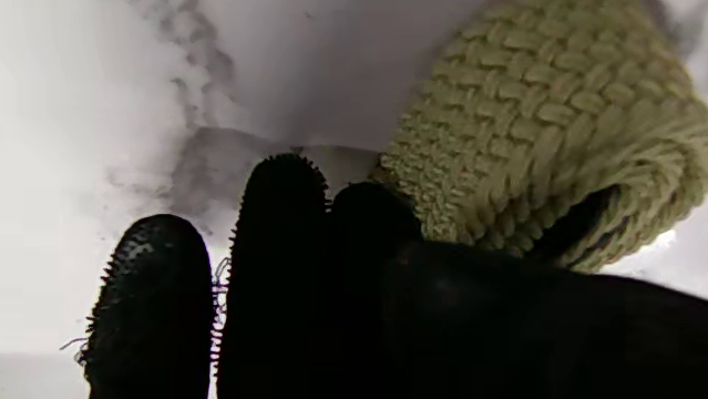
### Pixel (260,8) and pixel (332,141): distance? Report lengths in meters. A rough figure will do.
Close to 0.04 m.

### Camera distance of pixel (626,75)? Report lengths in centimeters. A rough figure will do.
It's 9 cm away.

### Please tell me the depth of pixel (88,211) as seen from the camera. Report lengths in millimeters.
136 mm from the camera.

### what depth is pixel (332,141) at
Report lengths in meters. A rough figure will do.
About 0.13 m.

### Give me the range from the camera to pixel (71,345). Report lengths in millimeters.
189 mm, roughly.

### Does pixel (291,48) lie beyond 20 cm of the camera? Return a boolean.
False

